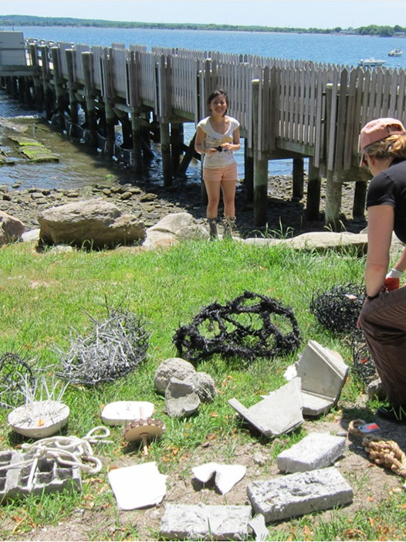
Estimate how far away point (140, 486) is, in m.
3.145
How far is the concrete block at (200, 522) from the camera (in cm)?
281.2
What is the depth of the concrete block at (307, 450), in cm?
327.7
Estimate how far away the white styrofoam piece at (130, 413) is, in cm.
377.0
